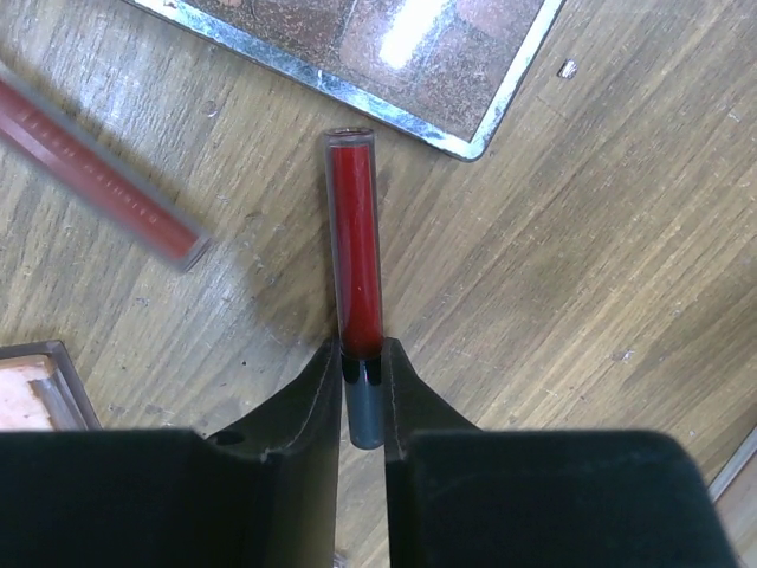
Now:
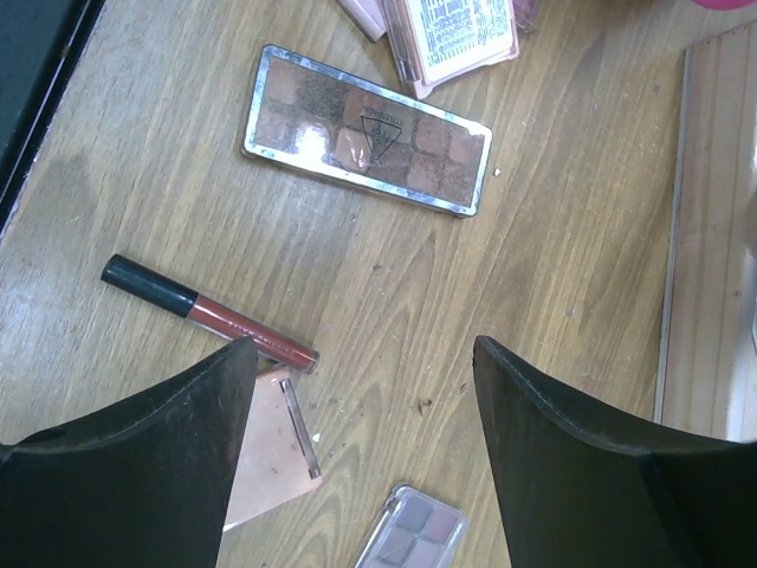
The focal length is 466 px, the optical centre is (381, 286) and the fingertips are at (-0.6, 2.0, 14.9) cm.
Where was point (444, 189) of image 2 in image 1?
[417, 89]
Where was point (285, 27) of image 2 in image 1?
out of view
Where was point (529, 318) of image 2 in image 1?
[539, 352]
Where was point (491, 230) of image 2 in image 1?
[516, 189]
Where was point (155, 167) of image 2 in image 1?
out of view
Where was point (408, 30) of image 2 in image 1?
out of view
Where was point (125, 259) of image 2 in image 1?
out of view
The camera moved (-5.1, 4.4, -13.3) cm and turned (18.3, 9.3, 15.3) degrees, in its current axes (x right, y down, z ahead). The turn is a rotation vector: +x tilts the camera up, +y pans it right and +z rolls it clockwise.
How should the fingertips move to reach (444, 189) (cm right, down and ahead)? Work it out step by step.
Match in image 1: (417, 89)
Lens distortion: small
With the camera's turn undone = (417, 89) rotated by (-18.3, -9.3, -15.3) degrees = (311, 254)
Disparity in x = 311 − 444 = -133 px
Pixels from centre = 311 − 381 = -70 px
Depth = (focal length × move right − pixels from centre × move ahead) / disparity = (466 × (-5.1) − (-70) × (-13.3)) / (-133) = (-2376.6 − 931) / (-133) = -3307.6 / (-133) = 24.9 cm
Right of the camera = (x − centre x) × depth / focal length = (444 − 381) × 24.9 / 466 = 3.4 cm
Down from the camera = (y − centre y) × depth / focal length = (189 − 286) × 24.9 / 466 = -5.2 cm
From the fingertips = (right, down, depth) − fingertips = (3.4, -5.2, 24.9) − (-0.6, 2.0, 14.9) = (4.0, -7.2, 10.0) cm
Between the fingers? no
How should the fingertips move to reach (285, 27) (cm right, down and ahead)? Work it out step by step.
Match in image 1: out of view, so can't triangulate
Depth by eye ≈ 22.3 cm
Right of the camera = (x − centre x) × depth / focal length = (285 − 381) × 22.3 / 466 = -4.6 cm
Down from the camera = (y − centre y) × depth / focal length = (27 − 286) × 22.3 / 466 = -12.4 cm
From the fingertips = (right, down, depth) − fingertips = (-4.6, -12.4, 22.3) − (-0.6, 2.0, 14.9) = (-4.0, -14.4, 7.4) cm
Between the fingers? no
